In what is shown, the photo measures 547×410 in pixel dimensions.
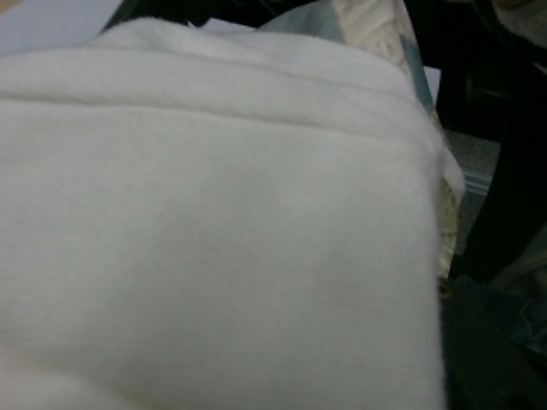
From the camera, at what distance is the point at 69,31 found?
17.31 inches

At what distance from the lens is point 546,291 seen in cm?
36.8

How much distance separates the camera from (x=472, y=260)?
1.638ft

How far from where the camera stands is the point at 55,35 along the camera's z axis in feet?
1.42

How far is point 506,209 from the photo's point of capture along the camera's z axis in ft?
1.40

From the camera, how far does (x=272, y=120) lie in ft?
0.31

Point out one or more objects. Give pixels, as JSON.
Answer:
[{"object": "garment", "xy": [164, 238]}]
